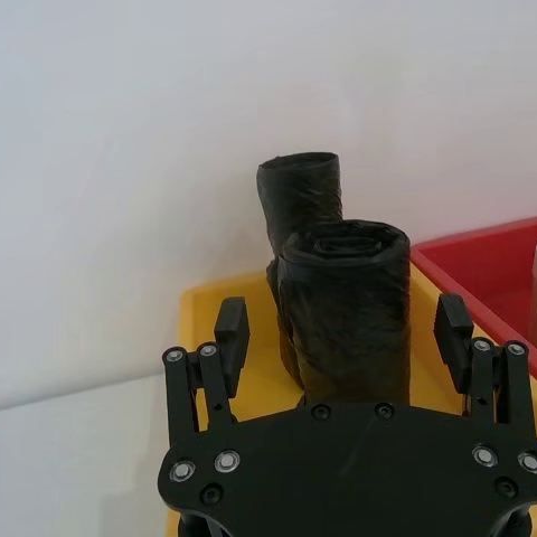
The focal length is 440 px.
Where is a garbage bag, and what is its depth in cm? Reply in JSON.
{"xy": [342, 271], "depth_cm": 13.6}
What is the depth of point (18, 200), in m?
0.299
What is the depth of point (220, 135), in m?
0.326
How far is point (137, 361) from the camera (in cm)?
35.4
